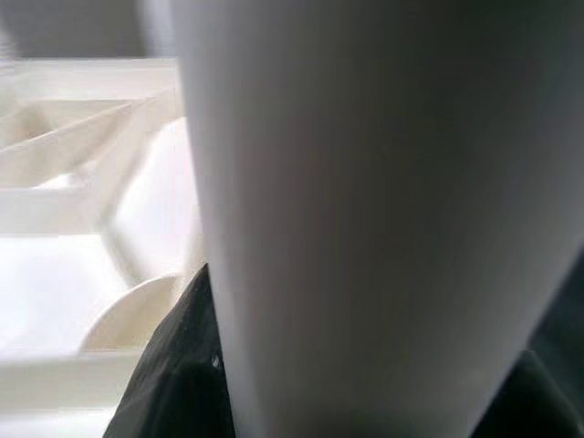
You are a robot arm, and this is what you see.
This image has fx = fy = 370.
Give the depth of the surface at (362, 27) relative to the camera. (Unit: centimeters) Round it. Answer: 5 cm
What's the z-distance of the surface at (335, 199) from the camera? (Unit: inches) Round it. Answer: 2 in
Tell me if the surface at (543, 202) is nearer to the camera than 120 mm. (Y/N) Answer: Y
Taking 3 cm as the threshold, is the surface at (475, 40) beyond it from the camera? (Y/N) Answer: Y
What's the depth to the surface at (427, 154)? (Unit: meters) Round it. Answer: 0.05 m
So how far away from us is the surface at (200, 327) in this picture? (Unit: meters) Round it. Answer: 0.07 m
